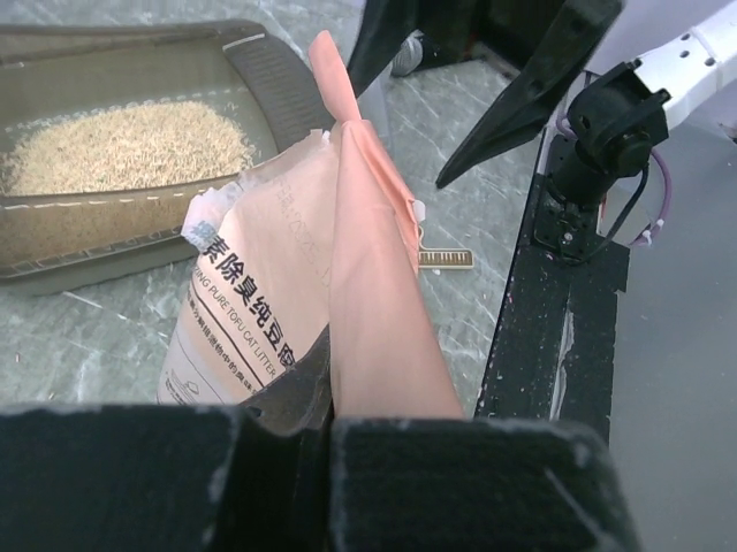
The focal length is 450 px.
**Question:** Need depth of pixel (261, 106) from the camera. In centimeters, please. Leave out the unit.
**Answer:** 44.5

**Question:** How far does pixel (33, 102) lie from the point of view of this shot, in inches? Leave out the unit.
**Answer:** 18.1

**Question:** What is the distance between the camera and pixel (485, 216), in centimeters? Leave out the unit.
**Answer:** 51.0

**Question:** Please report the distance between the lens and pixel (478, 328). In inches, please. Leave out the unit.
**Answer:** 17.0

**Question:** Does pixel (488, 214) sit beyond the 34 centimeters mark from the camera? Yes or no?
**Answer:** yes

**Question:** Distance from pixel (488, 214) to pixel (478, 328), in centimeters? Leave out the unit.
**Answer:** 14.9

